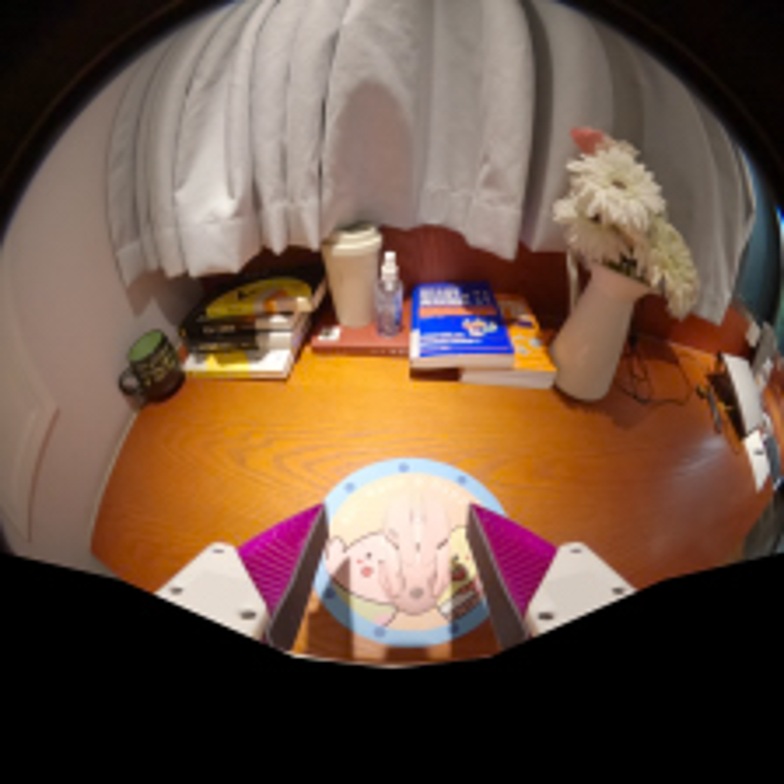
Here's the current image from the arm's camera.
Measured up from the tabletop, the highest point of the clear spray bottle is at 153 millimetres.
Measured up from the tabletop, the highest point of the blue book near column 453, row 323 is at 60 millimetres.
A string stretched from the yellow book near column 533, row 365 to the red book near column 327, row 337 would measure 324 millimetres.
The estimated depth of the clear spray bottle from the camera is 415 millimetres.
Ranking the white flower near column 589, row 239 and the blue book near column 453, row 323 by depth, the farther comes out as the blue book.
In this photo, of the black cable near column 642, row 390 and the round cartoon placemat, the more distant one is the black cable.
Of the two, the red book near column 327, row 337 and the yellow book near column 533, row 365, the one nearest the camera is the yellow book.
